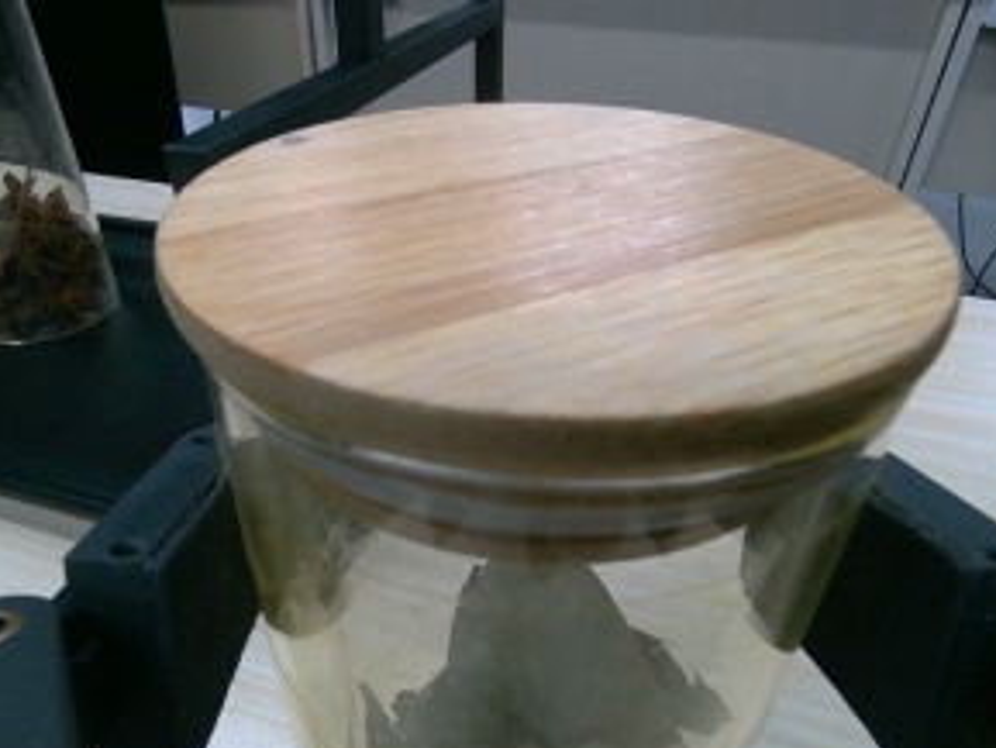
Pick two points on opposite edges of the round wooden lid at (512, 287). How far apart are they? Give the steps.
Real size ≈ 5.1 cm
Edges: (161, 273), (957, 306)
Apparent size = sqrt((957 - 161)^2 + (306 - 273)^2) = 797 px
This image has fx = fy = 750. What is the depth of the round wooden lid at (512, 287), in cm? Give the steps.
Distance = focal length * real size / apparent size = 750 * 5.1 / 797 = 4.8 cm
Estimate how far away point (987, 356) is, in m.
0.339
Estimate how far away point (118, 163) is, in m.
1.253
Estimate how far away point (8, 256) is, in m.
0.312
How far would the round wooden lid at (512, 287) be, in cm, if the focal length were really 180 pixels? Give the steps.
Distance = focal length * real size / apparent size = 180 * 5.1 / 797 = 1.2 cm
